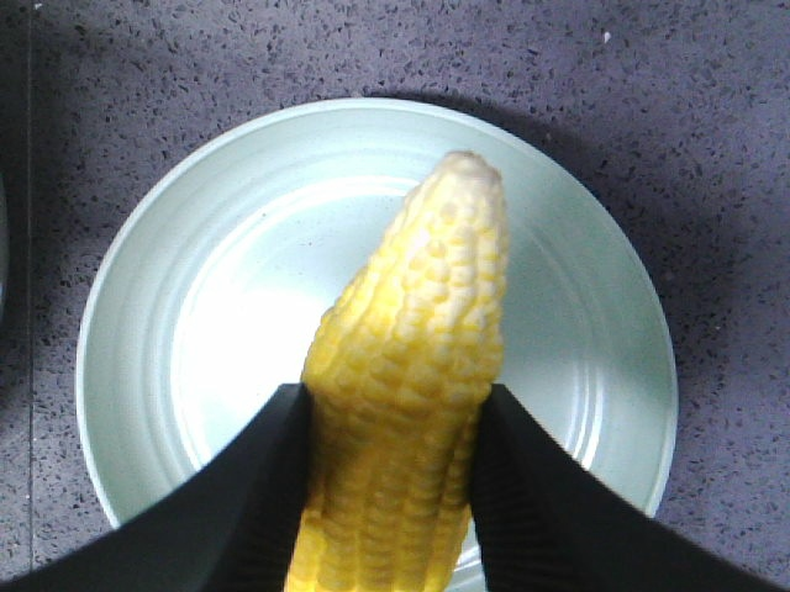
Q: For the white plate at (220,274), the stationary target, which direction must the corn at (404,363) be moved horizontally in the image?
A: Left.
Q: To be at the corn at (404,363), must the white plate at (220,274) go farther from the camera or closer to it?
A: Closer.
Q: In screen terms, is the corn at (404,363) up or down from the white plate at (220,274)?
A: Down.
